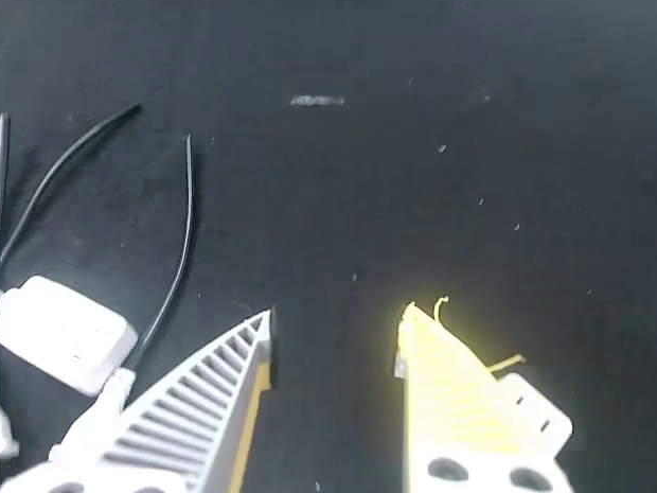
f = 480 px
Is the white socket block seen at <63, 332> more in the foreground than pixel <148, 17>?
yes
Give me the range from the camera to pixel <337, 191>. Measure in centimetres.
25.7
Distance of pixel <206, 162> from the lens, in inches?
10.2
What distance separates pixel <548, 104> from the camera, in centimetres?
30.3
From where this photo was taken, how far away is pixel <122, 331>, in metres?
0.192
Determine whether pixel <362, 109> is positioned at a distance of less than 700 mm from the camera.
yes
